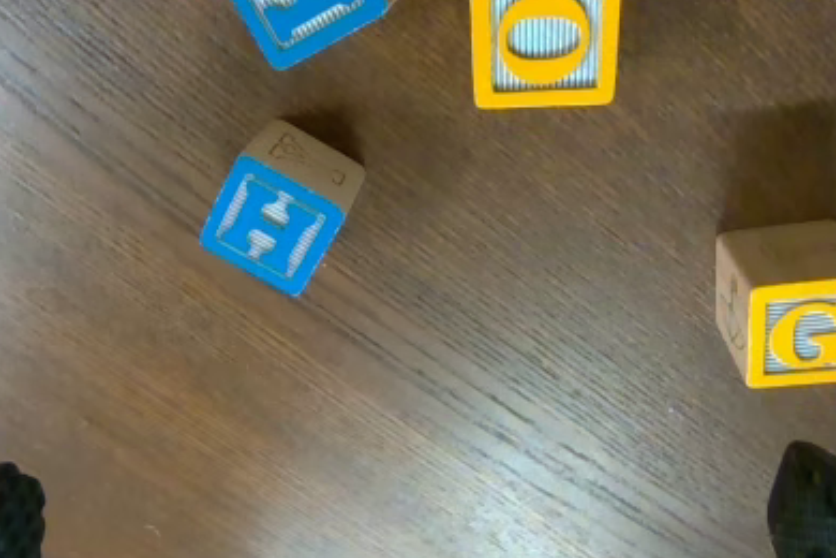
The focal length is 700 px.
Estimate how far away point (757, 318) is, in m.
0.167
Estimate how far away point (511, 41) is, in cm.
14.6
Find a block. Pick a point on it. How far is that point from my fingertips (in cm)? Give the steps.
Where the fingertips would meet: at (379, 498), depth ≈ 9.5 cm
Block: at (800, 280), depth ≈ 16.3 cm
Forward = object depth − fingertip depth = 16.3 − 9.5 = 6.8 cm
Right of the fingertips ≈ 9.9 cm
Down from the fingertips ≈ -2.7 cm
Distance = √(forward² + right² + down²) = √(6.8² + 9.9² + (-2.7)²) = 12.3 cm
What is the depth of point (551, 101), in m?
0.151
